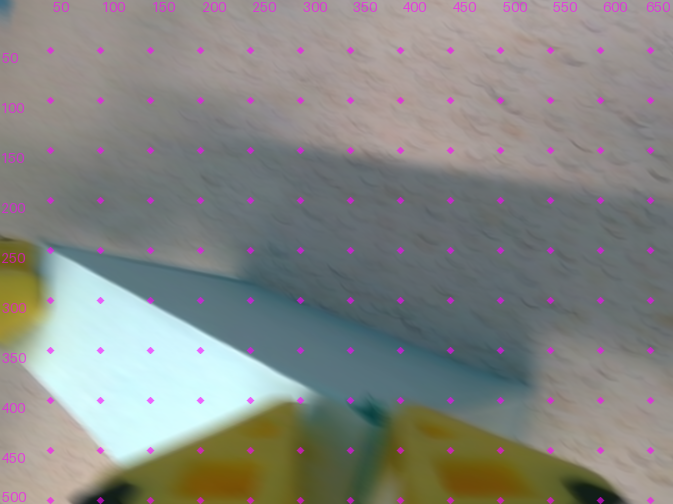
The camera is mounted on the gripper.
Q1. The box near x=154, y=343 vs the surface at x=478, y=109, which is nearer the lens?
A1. the box near x=154, y=343

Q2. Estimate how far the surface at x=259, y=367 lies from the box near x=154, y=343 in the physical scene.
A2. ~0.040 metres

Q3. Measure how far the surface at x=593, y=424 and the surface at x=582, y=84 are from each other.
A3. ~0.116 metres

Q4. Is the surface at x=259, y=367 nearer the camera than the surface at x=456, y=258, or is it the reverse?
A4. the surface at x=259, y=367

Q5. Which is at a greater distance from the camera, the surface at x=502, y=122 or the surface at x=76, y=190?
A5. the surface at x=76, y=190

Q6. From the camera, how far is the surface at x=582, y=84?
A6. ~0.171 metres

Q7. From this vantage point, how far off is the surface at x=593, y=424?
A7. ~0.154 metres

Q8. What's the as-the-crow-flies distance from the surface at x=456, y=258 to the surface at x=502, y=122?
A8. ~0.055 metres

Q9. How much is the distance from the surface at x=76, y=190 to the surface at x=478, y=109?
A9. ~0.323 metres

